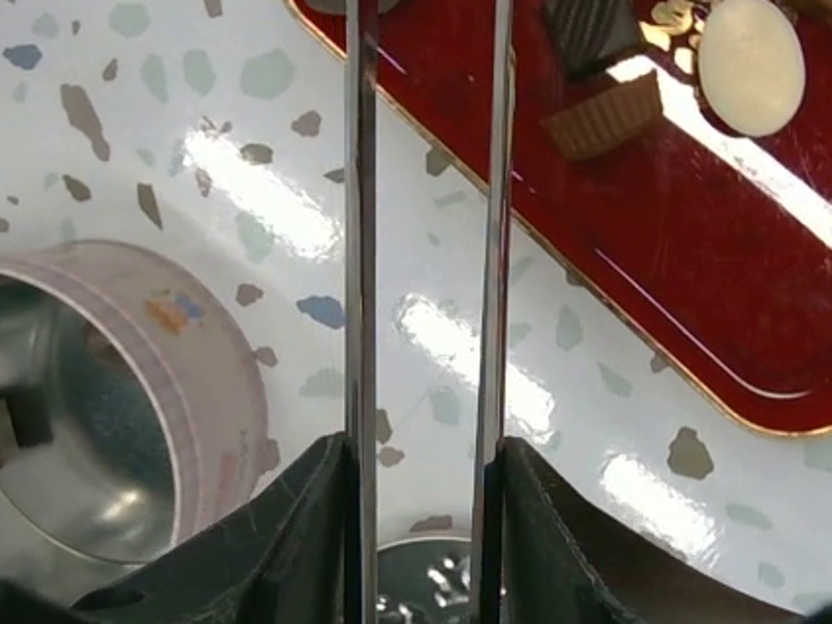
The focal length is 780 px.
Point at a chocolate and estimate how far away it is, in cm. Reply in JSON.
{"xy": [593, 24], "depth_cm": 22.7}
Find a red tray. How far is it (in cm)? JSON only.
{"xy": [801, 262], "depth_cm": 24.5}
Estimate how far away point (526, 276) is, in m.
0.27
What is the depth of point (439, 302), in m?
0.28
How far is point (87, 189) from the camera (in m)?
0.29
